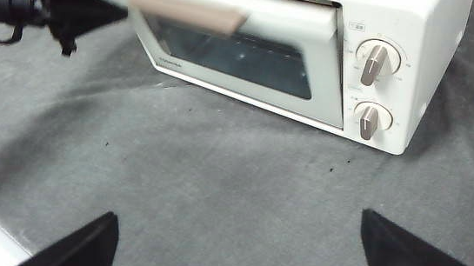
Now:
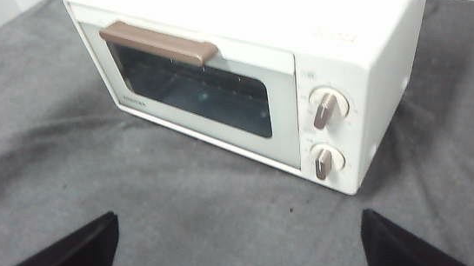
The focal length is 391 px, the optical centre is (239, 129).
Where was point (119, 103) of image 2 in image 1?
[156, 64]
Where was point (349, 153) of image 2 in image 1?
[397, 111]
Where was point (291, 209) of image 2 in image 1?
[332, 169]
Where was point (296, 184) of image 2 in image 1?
[336, 144]
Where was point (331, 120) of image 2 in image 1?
[380, 75]
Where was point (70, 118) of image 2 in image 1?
[109, 78]
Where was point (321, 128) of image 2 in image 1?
[368, 84]
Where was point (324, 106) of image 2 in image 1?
[374, 60]
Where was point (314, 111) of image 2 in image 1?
[361, 66]
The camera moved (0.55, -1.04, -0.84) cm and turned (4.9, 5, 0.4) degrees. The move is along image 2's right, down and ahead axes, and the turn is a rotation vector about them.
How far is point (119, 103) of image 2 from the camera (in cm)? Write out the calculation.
Match in image 1: (156, 64)
Lens distortion: small
Corrected for the turn = (156, 64) rotated by (-4.9, -5, -0.4) degrees = (120, 98)
Shift in y = 98 - 103 = -5 px, too small to triangulate
Estimated depth: about 59.5 cm
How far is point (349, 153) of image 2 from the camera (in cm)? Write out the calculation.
Match in image 1: (397, 111)
Lens distortion: small
Corrected for the turn = (397, 111) rotated by (-4.9, -5, -0.4) degrees = (358, 144)
Shift in x = 358 - 349 = 9 px, too small to triangulate
Estimated depth: about 38.5 cm
